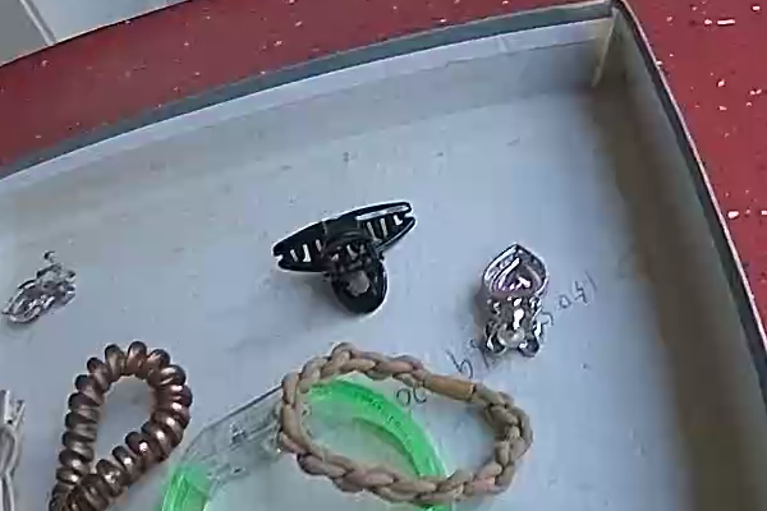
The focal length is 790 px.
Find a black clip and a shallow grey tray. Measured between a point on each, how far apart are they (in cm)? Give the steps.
Black clip: at (341, 249), depth ≈ 22.6 cm
Shallow grey tray: at (533, 128), depth ≈ 26.1 cm
Gap in the image plane ≈ 7.7 cm
Depth gap = 26.1 - 22.6 = 3.5 cm
Total distance = √(gap in the image plane² + depth gap²) = √(7.7² + 3.5²) = 8.5 cm
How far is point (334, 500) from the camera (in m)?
0.198
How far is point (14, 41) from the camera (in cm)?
86.9
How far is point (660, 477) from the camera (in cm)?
17.9
